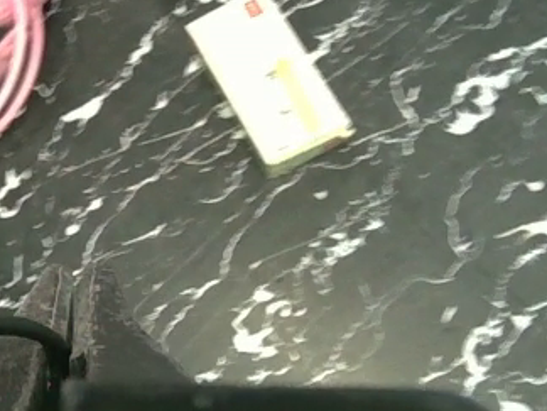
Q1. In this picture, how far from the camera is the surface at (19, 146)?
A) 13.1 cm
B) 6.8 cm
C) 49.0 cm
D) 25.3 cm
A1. C

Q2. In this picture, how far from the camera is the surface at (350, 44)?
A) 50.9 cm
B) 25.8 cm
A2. A

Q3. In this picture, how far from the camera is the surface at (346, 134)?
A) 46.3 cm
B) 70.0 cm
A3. A

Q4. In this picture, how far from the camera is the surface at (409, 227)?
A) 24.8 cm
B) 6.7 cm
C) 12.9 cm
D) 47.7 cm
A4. D

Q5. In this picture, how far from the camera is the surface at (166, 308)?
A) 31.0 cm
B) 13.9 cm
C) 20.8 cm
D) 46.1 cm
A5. D

